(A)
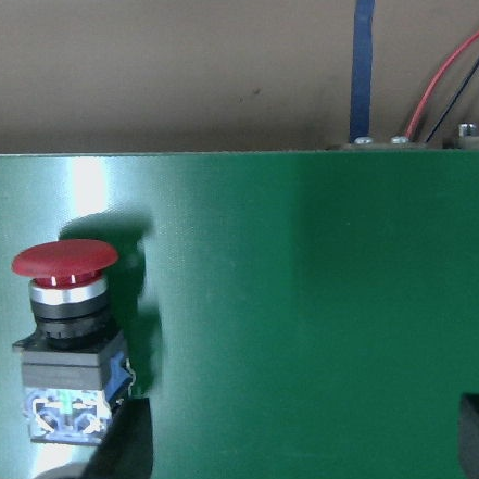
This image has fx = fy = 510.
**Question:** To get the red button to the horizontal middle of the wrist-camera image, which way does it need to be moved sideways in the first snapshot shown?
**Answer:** right

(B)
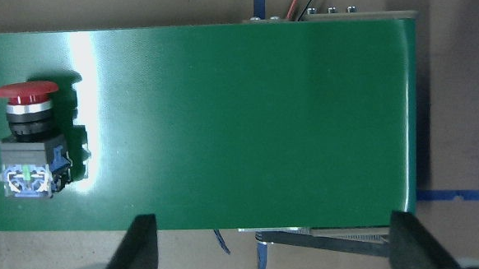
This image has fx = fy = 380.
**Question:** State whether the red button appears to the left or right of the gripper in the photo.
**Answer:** left

